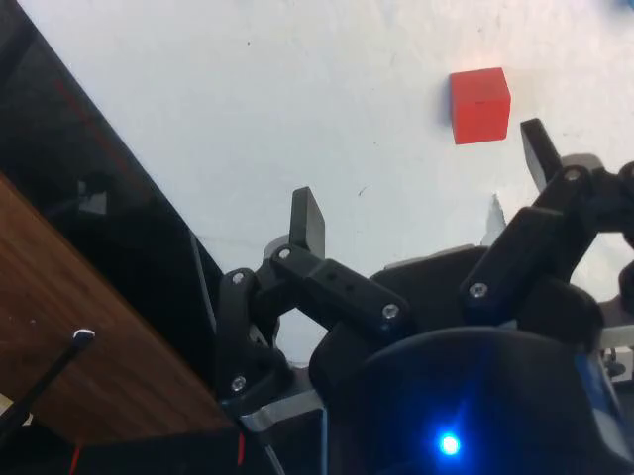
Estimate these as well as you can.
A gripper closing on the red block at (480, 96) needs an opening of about 5.1 centimetres.
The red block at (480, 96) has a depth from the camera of 55.7 centimetres.
